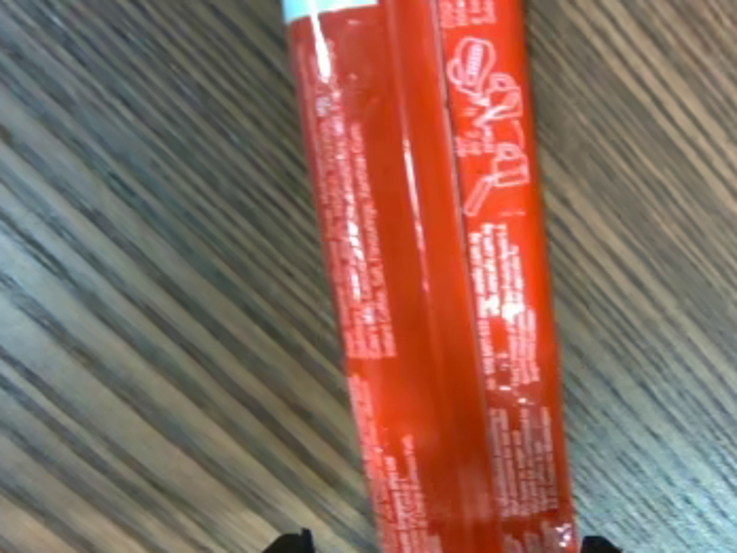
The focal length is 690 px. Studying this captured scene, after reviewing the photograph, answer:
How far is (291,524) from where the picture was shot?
0.109 m

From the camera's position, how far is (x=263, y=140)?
9.7 cm

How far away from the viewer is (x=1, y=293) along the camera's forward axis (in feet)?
0.346

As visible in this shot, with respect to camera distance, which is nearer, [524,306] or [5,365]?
[524,306]

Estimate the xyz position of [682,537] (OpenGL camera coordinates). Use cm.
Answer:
(5.1, -4.2, -10.4)

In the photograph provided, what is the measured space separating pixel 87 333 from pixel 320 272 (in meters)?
0.036

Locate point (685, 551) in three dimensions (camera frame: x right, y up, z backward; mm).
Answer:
(52, -45, -105)

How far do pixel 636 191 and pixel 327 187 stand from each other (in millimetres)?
44

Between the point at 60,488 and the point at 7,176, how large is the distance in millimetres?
48

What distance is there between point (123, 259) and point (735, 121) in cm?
8.9

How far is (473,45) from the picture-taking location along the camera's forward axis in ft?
0.262

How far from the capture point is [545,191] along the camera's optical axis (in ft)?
0.313

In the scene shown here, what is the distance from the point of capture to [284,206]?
9.9 cm

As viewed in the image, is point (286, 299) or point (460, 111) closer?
point (460, 111)

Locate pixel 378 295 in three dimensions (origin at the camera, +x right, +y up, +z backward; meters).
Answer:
(0.001, -0.002, -0.081)

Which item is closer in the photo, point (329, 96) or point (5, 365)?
point (329, 96)

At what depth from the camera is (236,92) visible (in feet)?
0.317

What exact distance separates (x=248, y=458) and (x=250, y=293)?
0.026 metres

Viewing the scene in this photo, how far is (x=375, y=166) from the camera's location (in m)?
0.080

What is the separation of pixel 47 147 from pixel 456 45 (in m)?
0.058

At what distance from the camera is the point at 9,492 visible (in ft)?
0.368
